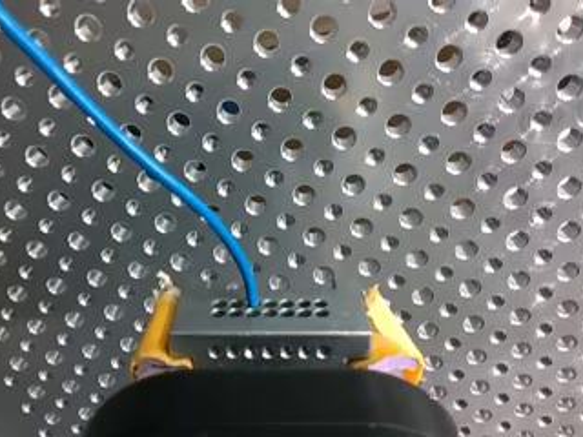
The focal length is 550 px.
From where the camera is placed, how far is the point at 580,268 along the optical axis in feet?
0.789

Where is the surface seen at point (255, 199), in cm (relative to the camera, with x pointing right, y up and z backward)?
(-1.5, 0.8, -23.2)

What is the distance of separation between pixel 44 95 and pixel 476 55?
15.8cm

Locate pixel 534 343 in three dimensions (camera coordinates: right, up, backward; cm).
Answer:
(11.2, -5.8, -26.0)

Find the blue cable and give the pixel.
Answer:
(119, 137)

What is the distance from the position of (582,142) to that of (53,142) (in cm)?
20.2

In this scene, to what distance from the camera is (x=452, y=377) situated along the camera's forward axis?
273mm

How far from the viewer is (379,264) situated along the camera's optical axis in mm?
241

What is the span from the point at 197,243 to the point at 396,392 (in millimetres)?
164

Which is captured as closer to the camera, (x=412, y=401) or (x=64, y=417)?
(x=412, y=401)

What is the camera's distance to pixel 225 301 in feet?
0.396

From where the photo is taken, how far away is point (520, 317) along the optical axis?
256 millimetres

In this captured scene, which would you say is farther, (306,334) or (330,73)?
(330,73)

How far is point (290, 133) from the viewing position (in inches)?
8.32

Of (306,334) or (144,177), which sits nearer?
(306,334)

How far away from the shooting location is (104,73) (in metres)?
0.202

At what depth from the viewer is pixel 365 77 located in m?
0.202

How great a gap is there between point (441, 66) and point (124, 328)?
18.0cm
